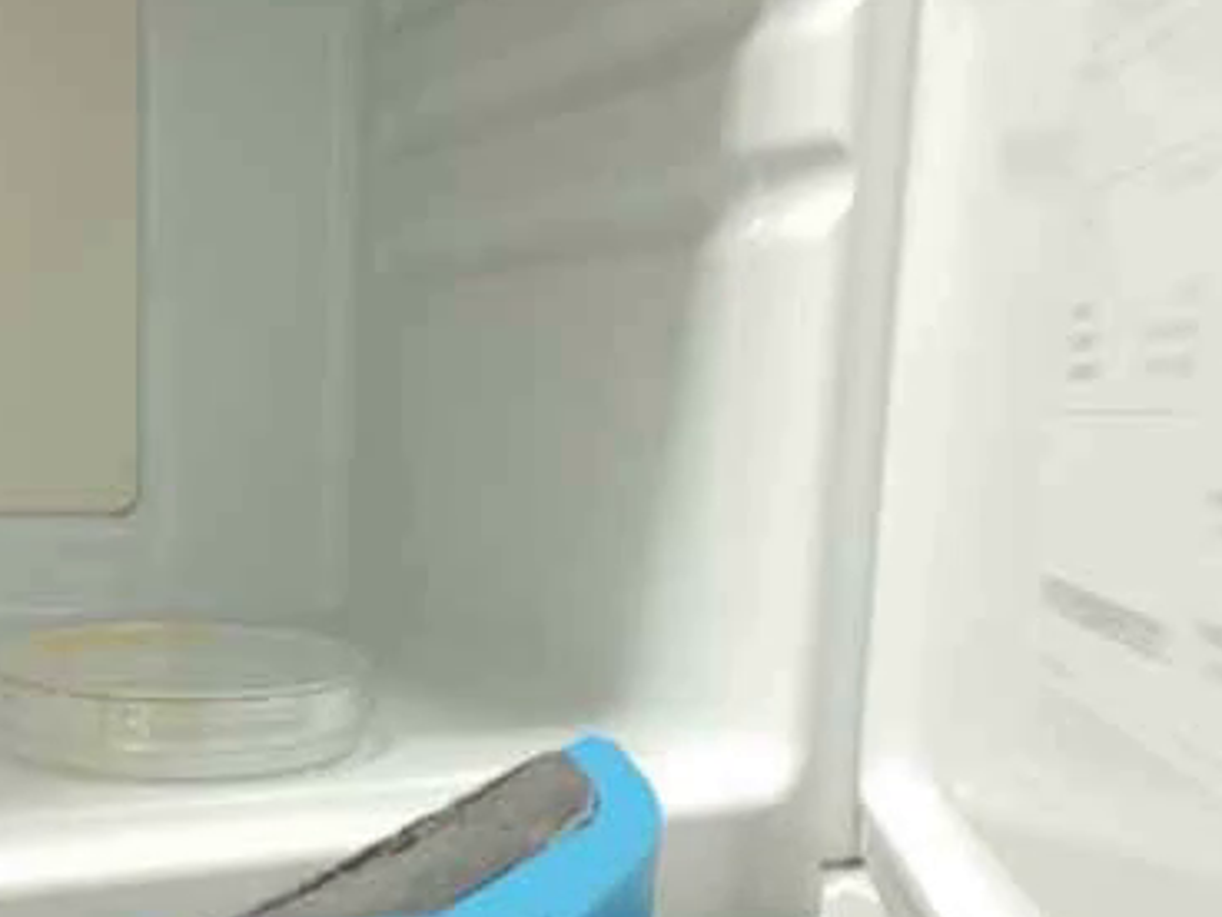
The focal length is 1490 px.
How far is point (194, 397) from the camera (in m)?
0.529
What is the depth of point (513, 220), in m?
0.449
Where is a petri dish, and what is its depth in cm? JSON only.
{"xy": [184, 729], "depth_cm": 32.3}
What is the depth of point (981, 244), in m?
0.307
